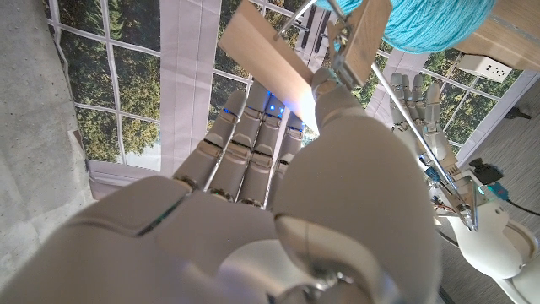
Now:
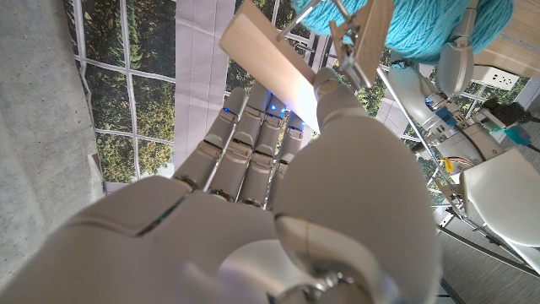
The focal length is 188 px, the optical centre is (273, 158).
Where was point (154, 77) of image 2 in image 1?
[137, 49]
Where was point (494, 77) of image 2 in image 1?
[488, 67]
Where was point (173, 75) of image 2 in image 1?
[158, 48]
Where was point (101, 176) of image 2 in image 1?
[84, 154]
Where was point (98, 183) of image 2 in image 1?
[80, 161]
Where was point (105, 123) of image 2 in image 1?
[84, 97]
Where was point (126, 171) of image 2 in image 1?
[110, 150]
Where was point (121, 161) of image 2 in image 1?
[105, 139]
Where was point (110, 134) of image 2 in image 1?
[91, 110]
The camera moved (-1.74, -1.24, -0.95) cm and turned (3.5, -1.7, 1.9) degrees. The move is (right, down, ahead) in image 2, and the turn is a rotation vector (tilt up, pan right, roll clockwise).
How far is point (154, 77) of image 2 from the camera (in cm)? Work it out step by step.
In image 1: (137, 49)
Lens distortion: small, but non-square pixels can throw off triangulation
Depth by eye ≈ 57.7 cm
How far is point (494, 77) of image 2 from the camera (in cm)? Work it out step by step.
In image 1: (488, 67)
Lens distortion: small, but non-square pixels can throw off triangulation
Depth by eye ≈ 64.3 cm
